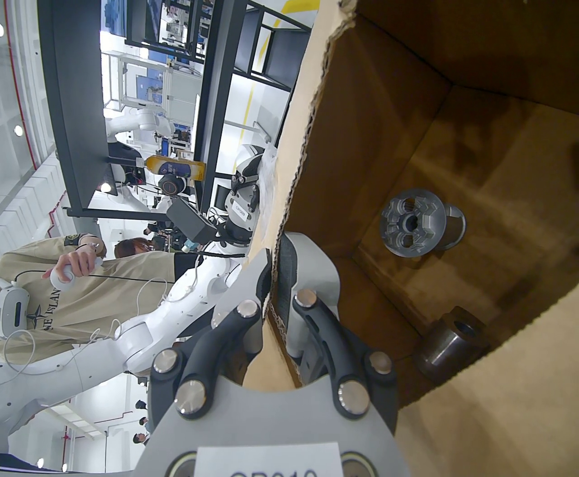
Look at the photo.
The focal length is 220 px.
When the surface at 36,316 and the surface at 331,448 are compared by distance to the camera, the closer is the surface at 331,448.
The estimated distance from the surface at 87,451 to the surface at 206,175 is 5.97 m.
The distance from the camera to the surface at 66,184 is 0.51 m.
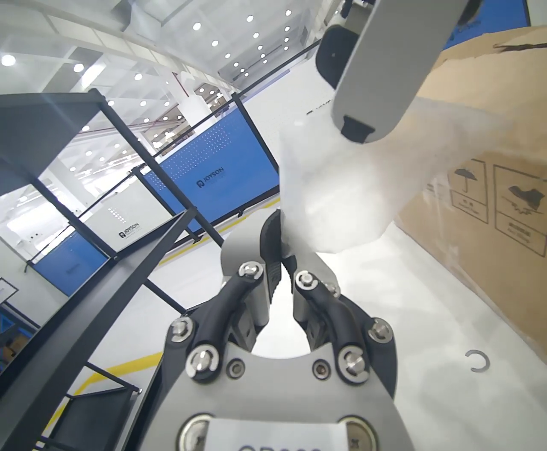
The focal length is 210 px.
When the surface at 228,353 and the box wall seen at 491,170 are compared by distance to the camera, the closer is the surface at 228,353.
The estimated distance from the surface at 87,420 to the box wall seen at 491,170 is 1.88 m.
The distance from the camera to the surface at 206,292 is 1.58 m.
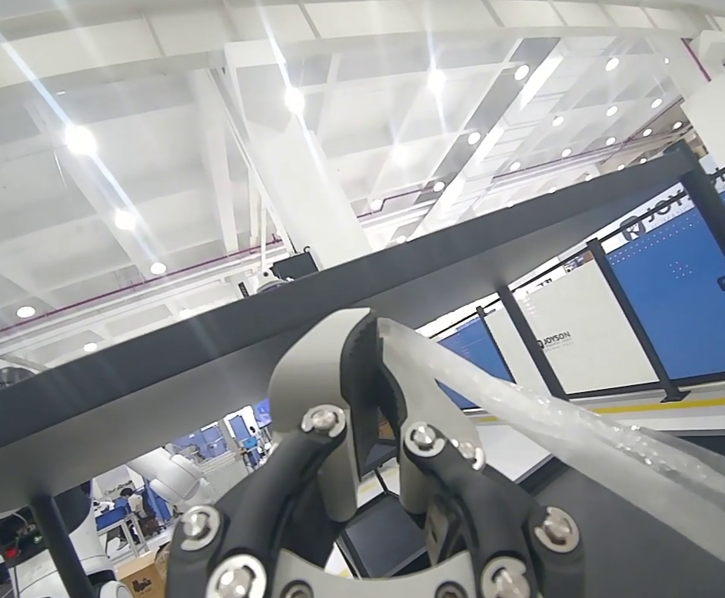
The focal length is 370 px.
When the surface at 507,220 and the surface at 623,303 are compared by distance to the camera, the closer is the surface at 507,220.
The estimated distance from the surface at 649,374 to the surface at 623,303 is 0.51 m.
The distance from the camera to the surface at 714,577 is 0.24 m.
